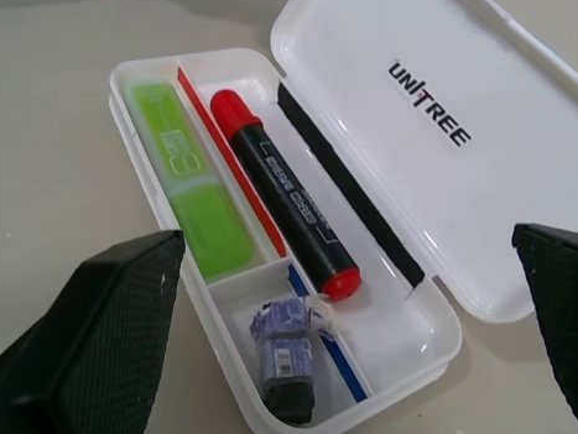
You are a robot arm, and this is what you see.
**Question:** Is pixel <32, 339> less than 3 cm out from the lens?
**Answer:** No.

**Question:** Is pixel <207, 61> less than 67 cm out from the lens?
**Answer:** Yes.

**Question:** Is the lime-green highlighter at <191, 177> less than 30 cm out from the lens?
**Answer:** Yes.

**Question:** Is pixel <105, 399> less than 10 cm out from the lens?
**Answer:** Yes.

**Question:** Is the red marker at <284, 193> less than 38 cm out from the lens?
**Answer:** Yes.

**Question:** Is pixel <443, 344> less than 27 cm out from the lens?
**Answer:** Yes.

